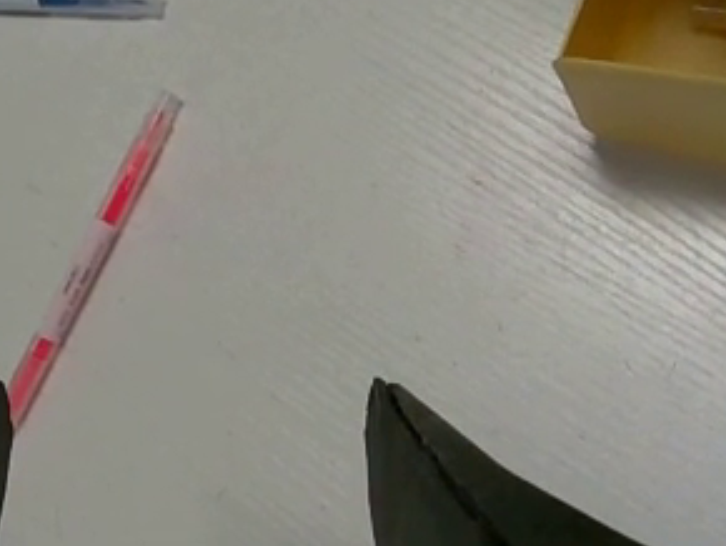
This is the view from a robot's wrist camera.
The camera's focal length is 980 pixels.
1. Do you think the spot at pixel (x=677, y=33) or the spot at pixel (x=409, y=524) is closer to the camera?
Of the two, the spot at pixel (x=677, y=33) and the spot at pixel (x=409, y=524), the one nearest the camera is the spot at pixel (x=409, y=524).
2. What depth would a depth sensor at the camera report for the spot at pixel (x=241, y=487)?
The distance from the camera to the spot at pixel (x=241, y=487) is 12.8 inches.
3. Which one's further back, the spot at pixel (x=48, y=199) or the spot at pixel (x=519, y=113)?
Of the two, the spot at pixel (x=48, y=199) and the spot at pixel (x=519, y=113), the farther is the spot at pixel (x=48, y=199).
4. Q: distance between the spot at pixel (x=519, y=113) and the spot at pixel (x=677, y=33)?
Measured in 3D, the distance from the spot at pixel (x=519, y=113) to the spot at pixel (x=677, y=33) is 1.9 inches.
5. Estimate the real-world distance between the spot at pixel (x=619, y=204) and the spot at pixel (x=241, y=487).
The 3D distance between the spot at pixel (x=619, y=204) and the spot at pixel (x=241, y=487) comes to 5.9 inches.
